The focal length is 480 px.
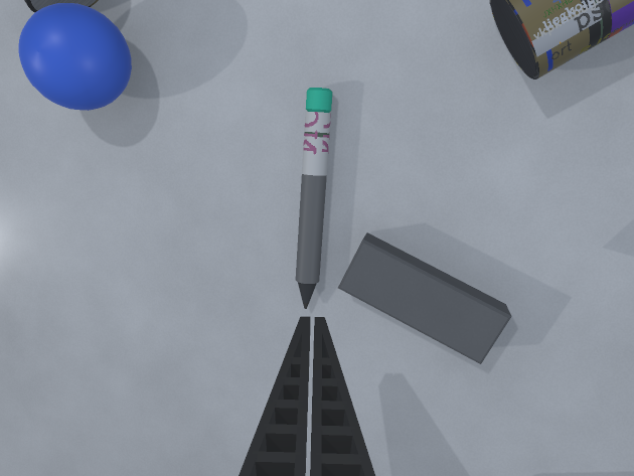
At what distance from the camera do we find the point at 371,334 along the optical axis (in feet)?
0.680

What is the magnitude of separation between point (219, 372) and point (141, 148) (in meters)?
0.109

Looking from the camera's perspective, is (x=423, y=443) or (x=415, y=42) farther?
(x=423, y=443)

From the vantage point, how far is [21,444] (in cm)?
26.3

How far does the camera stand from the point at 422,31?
0.180 meters

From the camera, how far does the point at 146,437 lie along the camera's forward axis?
24.4 centimetres

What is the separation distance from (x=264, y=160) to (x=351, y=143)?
0.038 meters

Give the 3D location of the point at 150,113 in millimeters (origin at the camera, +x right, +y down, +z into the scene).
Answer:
(-73, -54, 210)

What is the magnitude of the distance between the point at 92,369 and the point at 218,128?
13.9cm

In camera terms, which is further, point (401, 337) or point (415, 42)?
point (401, 337)

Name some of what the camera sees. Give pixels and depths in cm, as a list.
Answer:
- block (425, 298): 18.3 cm
- ball (74, 56): 17.3 cm
- pen (313, 189): 19.0 cm

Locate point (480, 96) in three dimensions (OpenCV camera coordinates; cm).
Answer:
(6.1, -5.3, 18.0)

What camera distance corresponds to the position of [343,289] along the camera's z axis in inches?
7.44

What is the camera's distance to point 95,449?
0.253 meters

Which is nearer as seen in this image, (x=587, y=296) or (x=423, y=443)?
(x=587, y=296)

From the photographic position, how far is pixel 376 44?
0.605 feet

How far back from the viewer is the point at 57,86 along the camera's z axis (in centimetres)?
17.8

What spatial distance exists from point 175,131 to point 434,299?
129 millimetres
